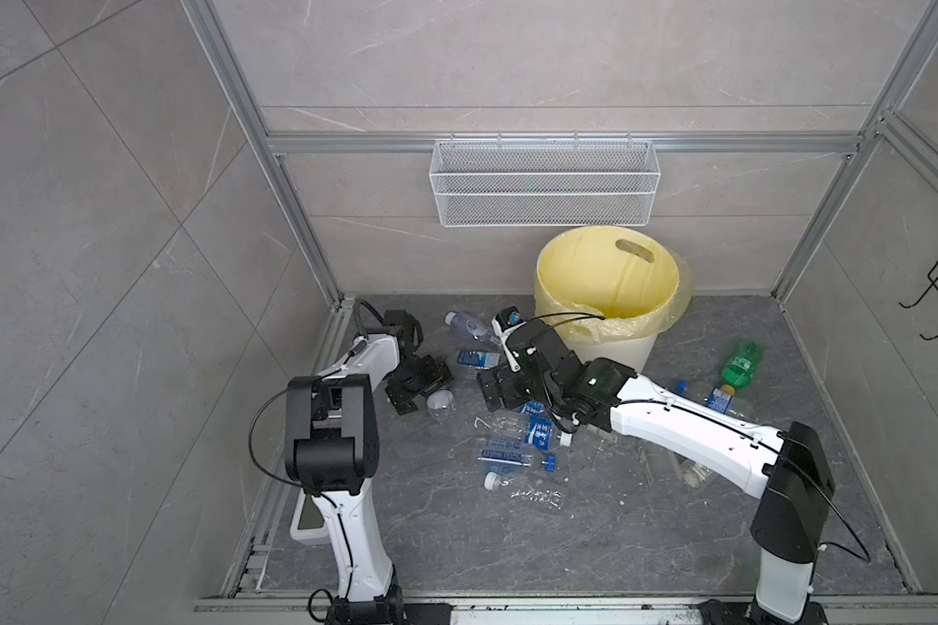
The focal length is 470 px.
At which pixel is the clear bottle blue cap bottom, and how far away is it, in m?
(498, 449), 0.885 m
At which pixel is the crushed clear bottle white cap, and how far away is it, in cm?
(493, 482), 88.0 cm
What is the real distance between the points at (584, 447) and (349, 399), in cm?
53.3
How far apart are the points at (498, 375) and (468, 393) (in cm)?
36.7
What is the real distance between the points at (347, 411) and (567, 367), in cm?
27.3
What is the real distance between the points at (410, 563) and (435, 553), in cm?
4.5
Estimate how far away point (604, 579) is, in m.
0.802
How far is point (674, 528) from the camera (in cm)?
85.6
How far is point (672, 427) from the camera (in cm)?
51.9
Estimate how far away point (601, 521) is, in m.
0.864
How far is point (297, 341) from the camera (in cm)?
96.9
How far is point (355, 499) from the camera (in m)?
0.572
